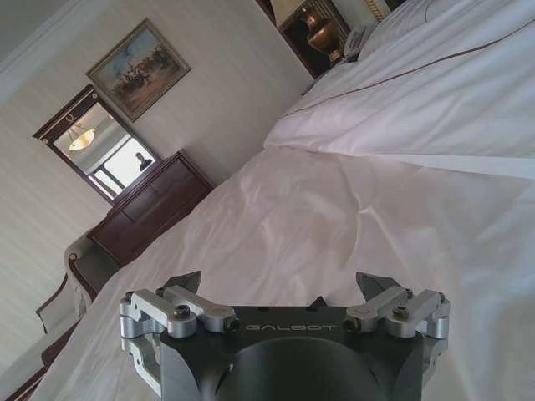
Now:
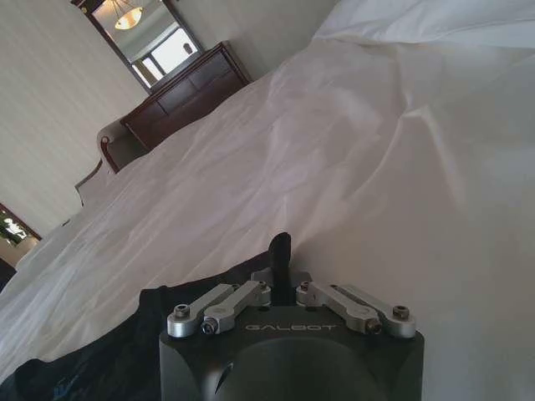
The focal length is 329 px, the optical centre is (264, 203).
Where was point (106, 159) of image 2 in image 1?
[75, 277]
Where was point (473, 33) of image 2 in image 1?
[385, 155]
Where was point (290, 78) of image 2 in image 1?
[262, 184]
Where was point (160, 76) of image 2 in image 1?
[122, 188]
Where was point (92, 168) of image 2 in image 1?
[55, 289]
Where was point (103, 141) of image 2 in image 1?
[71, 258]
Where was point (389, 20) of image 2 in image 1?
[327, 137]
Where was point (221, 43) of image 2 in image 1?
[178, 152]
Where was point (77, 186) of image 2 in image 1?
[38, 311]
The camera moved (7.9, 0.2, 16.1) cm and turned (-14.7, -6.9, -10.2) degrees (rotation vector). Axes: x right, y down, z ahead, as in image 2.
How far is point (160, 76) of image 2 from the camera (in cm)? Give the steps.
Same point in image 1: (122, 188)
Lens distortion: small
Without the rotation = (122, 188) rotated by (14.7, 6.9, 10.2) degrees = (173, 81)
Shift in x = 173 - 160 = 13 px
Pixels from centre = 173 - 264 = -91 px
Depth = (focal length * move right - pixels from centre * move ahead) / shift = (329 * 7.9 - (-91) * 16.1) / 13 = (2599.1 - (-1465.1)) / 13 = 4064.2 / 13 = 312.6 cm
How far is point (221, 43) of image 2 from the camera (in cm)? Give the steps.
Same point in image 1: (178, 152)
Lens distortion: small
Without the rotation = (178, 152) rotated by (14.7, 6.9, 10.2) degrees = (233, 50)
Shift in x = 233 - 221 = 12 px
Pixels from centre = 233 - 264 = -31 px
Depth = (focal length * move right - pixels from centre * move ahead) / shift = (329 * 7.9 - (-31) * 16.1) / 12 = (2599.1 - (-499.1)) / 12 = 3098.2 / 12 = 258.2 cm
